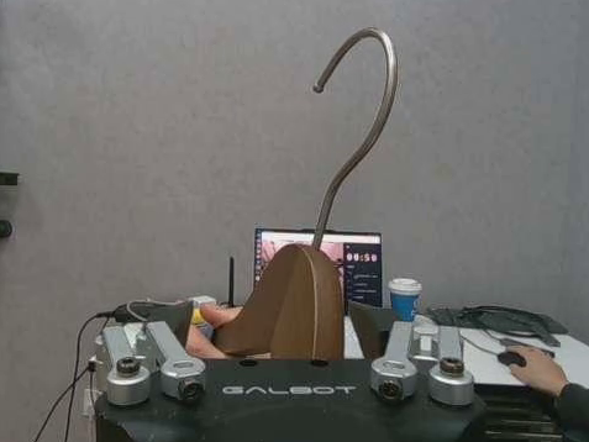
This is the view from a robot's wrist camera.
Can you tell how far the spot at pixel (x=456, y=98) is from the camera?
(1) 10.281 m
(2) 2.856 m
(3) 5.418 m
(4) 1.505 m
(4)
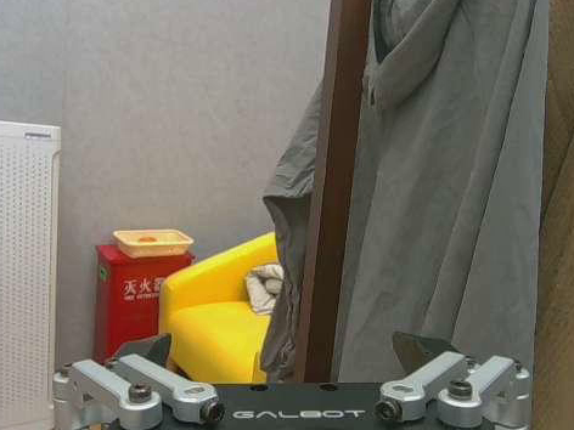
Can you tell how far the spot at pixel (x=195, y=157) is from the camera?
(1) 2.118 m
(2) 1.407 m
(1)
